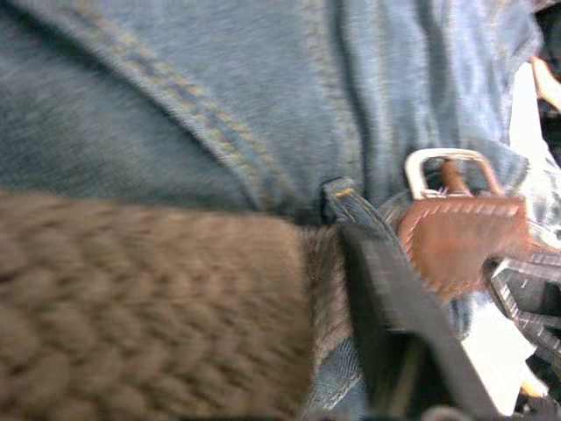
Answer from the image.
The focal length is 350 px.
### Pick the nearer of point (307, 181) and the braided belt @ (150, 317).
The braided belt @ (150, 317)

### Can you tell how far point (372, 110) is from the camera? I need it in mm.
137 millimetres

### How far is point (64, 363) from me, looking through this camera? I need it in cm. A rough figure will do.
5 centimetres

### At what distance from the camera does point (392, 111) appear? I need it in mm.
151 millimetres

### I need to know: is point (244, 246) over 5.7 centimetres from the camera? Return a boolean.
True

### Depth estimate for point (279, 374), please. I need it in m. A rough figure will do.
0.07 metres

